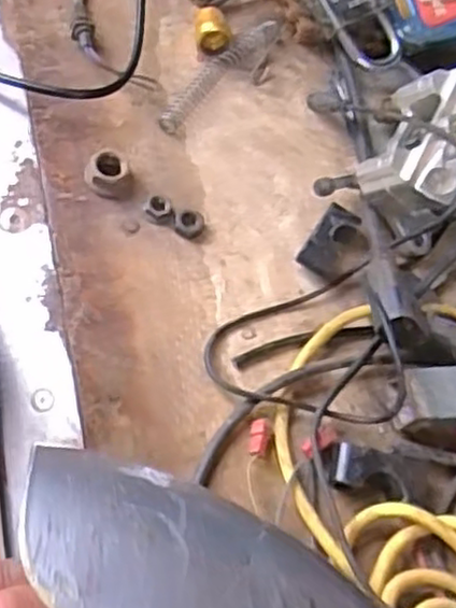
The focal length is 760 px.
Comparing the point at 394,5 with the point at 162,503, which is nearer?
the point at 162,503

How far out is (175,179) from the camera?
1.413ft

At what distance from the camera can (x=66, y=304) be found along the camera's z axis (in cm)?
38.3

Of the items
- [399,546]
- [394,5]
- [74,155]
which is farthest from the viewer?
[394,5]

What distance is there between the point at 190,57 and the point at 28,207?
0.147m

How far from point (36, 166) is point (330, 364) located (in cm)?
19.3

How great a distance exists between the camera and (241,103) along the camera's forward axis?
1.513ft

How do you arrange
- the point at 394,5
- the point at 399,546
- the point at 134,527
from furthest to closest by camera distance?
1. the point at 394,5
2. the point at 399,546
3. the point at 134,527

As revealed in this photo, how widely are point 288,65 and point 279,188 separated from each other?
9.5 centimetres

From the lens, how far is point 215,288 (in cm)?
40.9

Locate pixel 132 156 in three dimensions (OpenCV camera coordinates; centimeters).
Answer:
(-5.5, -8.6, 42.8)

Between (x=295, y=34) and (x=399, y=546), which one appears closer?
(x=399, y=546)

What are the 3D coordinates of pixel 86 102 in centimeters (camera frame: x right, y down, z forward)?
(-8.2, -11.7, 42.6)

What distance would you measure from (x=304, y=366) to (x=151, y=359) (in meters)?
0.078

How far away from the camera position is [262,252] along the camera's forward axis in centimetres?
42.6

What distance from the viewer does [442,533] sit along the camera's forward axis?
36.9 cm

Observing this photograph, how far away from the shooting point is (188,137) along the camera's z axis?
442 millimetres

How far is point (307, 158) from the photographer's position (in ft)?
1.508

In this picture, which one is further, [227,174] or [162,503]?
[227,174]

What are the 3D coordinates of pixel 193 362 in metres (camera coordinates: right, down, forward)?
(-0.019, 0.029, 0.389)

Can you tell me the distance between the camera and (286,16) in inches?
19.18

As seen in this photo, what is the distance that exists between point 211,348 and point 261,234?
78 mm

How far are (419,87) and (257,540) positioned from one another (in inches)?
10.98
